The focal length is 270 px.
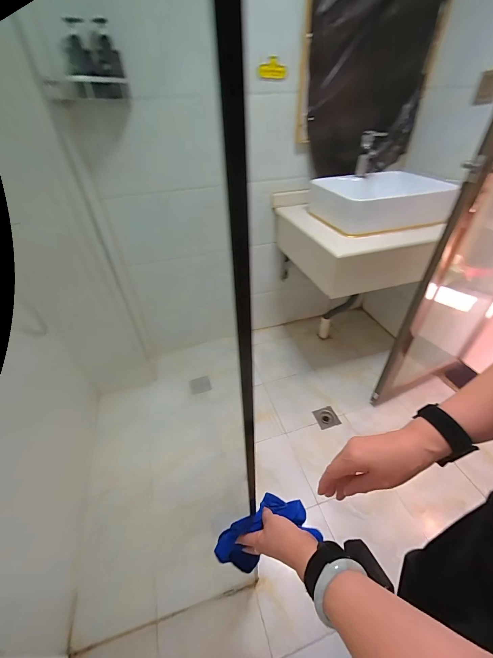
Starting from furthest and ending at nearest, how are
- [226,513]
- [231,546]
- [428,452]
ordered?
1. [226,513]
2. [231,546]
3. [428,452]

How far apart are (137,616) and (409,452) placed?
3.438ft

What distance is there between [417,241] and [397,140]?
1.721 feet

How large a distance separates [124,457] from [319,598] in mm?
1106

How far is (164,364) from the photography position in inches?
61.19

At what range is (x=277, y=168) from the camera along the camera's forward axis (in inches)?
48.11

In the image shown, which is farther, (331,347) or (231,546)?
(331,347)

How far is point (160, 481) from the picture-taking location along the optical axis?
1.149 m

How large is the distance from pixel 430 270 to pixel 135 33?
1.116 meters

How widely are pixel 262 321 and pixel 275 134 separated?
1.008 meters

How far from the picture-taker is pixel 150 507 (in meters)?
1.079

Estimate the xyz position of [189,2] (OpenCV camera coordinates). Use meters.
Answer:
(-0.117, -0.676, 0.564)

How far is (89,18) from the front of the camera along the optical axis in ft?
2.507

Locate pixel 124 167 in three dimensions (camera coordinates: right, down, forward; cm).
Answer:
(-48.7, -64.4, 108.5)

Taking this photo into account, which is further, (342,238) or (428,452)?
(342,238)

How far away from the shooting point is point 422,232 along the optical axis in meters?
1.037

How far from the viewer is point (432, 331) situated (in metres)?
1.451

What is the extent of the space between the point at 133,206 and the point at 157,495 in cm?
118.4

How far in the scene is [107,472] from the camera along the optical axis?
3.704ft

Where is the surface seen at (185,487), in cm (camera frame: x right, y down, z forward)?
(-25.8, 66.6, 114.3)

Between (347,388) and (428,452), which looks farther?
(347,388)

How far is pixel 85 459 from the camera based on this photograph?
1156 millimetres

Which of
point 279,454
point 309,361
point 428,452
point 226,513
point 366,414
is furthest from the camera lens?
point 309,361
